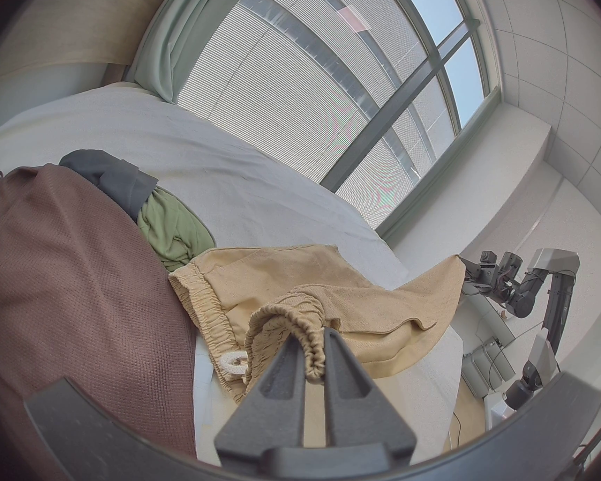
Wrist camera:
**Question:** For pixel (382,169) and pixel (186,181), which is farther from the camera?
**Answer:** Pixel (382,169).

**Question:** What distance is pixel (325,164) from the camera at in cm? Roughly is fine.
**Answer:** 145 cm.

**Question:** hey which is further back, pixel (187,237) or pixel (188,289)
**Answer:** Pixel (187,237).

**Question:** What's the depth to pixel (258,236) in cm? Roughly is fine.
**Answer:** 36 cm.

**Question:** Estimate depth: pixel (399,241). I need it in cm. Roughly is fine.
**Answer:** 202 cm.

